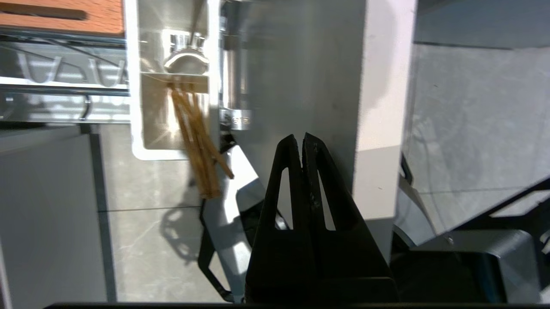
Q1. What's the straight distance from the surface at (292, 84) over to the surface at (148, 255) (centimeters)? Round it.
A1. 91

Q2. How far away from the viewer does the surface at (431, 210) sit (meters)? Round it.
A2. 1.20

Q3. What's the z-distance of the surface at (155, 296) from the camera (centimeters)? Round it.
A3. 94

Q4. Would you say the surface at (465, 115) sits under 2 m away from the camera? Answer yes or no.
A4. yes

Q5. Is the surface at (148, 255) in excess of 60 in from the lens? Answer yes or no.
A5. no

